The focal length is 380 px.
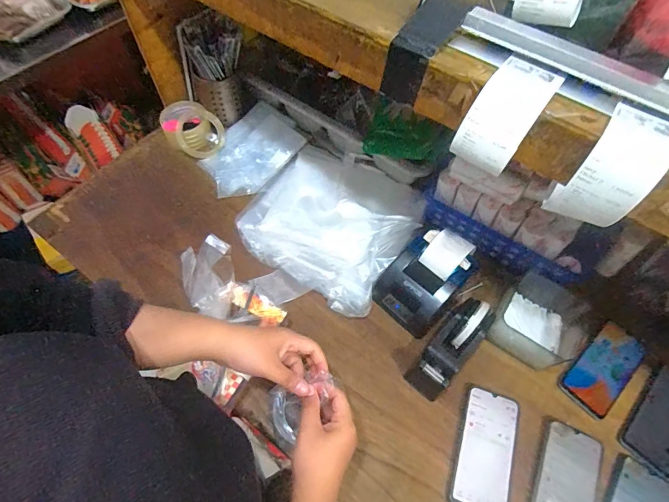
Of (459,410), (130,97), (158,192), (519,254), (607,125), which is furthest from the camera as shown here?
(130,97)

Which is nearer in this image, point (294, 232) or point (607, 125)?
point (607, 125)

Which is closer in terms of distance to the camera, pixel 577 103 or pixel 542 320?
pixel 577 103

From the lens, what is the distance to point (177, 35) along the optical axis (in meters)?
0.708

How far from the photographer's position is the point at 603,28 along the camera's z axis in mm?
376

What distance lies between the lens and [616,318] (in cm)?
66.8

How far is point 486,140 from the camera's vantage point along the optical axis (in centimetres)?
36.8

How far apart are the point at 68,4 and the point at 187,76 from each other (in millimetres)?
525

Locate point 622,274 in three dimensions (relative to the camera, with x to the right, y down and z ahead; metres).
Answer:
(0.525, 0.043, 0.703)

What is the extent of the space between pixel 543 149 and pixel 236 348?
383 mm

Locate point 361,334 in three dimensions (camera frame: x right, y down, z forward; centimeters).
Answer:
(4.6, 14.2, 64.9)

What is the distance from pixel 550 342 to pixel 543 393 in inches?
3.25

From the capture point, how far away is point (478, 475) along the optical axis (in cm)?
54.9

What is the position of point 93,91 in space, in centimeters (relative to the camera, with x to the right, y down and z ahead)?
(-85.0, -56.1, 133.5)

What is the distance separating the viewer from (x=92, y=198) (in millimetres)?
759

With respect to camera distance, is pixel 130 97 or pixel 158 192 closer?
pixel 158 192

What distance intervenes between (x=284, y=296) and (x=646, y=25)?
1.879 ft

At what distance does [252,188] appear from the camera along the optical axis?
0.781m

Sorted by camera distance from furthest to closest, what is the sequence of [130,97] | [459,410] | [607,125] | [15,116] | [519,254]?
[130,97] → [15,116] → [519,254] → [459,410] → [607,125]

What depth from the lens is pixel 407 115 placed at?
738 mm

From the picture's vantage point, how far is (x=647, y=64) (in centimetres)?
35.5

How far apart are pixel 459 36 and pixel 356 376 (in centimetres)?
49.0

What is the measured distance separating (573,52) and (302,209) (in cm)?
48.5
